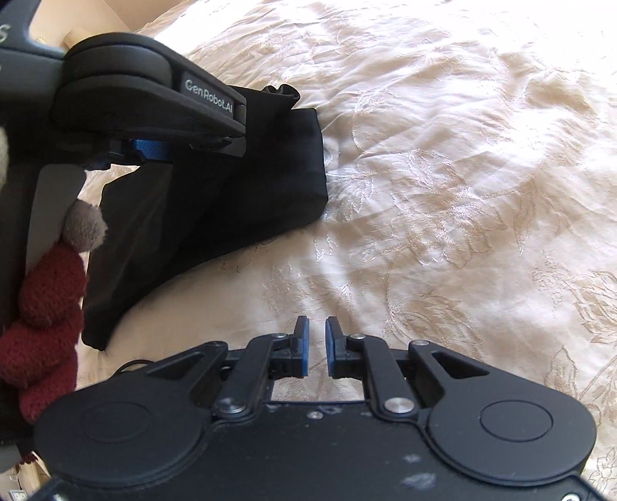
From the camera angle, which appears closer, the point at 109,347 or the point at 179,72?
the point at 179,72

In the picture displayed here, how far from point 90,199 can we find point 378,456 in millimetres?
533

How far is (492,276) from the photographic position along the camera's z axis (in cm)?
16.5

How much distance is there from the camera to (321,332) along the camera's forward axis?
193 mm

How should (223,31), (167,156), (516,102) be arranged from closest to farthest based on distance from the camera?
(167,156) → (516,102) → (223,31)

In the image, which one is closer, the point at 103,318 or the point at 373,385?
the point at 373,385

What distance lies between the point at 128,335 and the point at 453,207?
32.6cm

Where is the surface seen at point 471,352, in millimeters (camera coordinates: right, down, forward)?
(96, 61, 155)

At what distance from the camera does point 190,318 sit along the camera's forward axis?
0.229 m

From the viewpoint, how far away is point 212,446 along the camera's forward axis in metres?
0.043

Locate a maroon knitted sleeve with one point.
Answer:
[42, 320]

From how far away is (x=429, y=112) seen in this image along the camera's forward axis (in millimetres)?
218

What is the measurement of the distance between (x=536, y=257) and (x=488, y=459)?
0.173 metres

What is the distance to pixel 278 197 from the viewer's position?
0.223 meters

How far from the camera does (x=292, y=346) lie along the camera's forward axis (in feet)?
0.329

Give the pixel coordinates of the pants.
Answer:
(239,185)

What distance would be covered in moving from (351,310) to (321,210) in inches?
3.11

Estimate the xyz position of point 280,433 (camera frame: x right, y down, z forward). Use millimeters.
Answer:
(-7, 35, 48)

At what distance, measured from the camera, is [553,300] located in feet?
0.460
